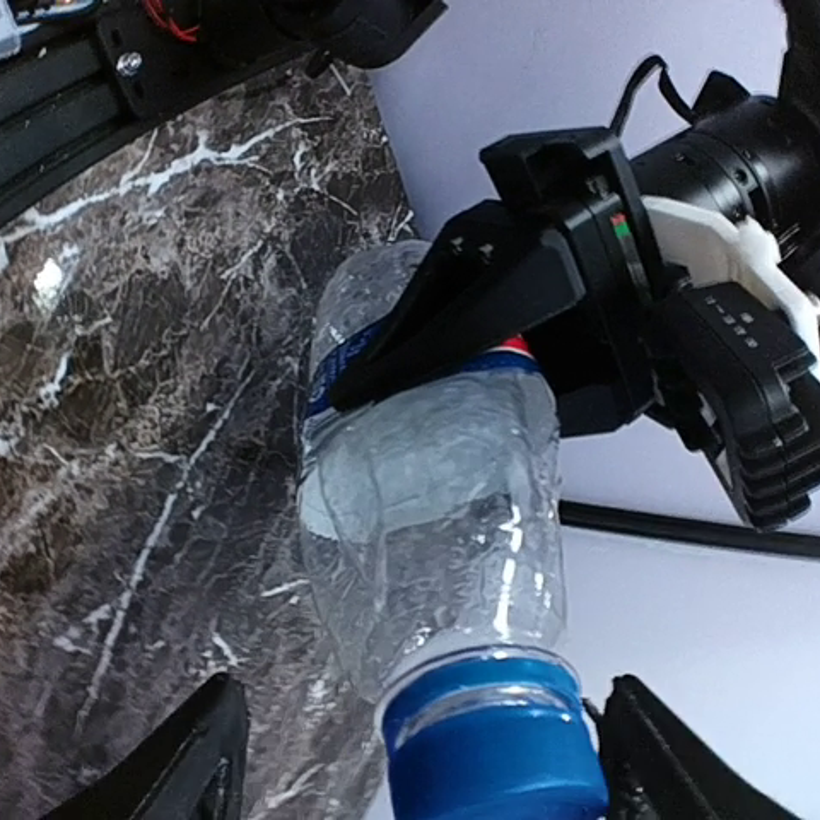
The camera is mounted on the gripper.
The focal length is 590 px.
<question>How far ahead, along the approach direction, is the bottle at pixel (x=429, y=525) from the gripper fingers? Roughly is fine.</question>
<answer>2 cm</answer>
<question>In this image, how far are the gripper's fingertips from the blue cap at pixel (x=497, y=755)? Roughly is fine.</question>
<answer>3 cm</answer>
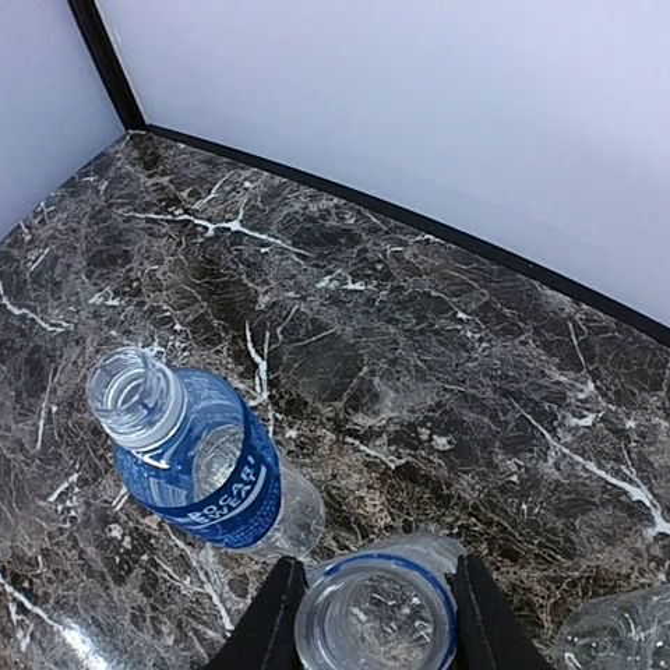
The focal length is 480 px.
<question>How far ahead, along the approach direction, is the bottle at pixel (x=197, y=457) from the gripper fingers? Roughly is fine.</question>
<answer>6 cm</answer>
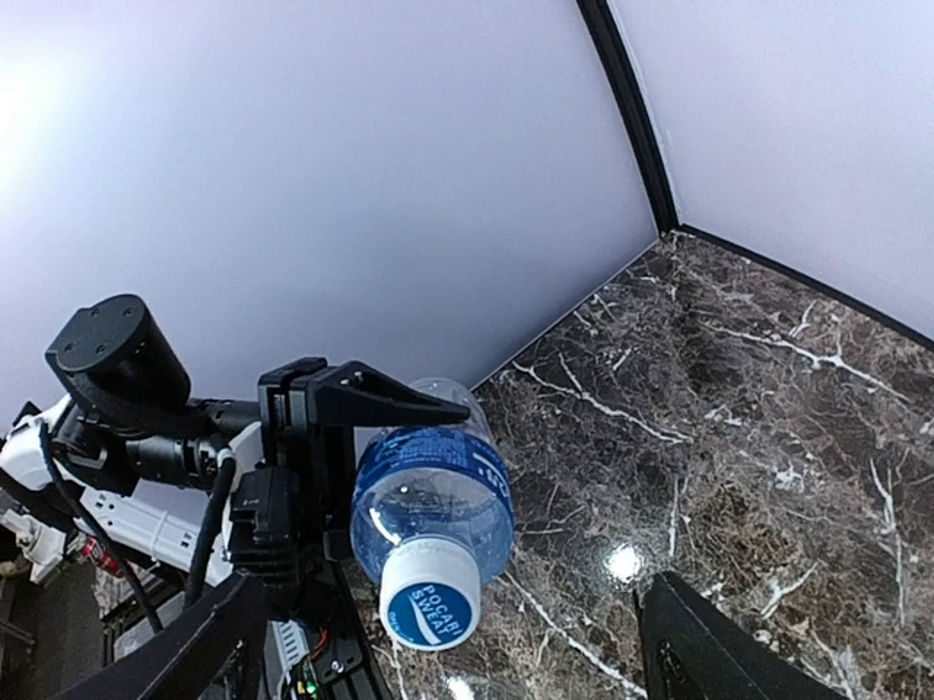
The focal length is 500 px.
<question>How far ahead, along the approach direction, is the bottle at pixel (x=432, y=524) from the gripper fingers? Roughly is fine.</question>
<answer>6 cm</answer>
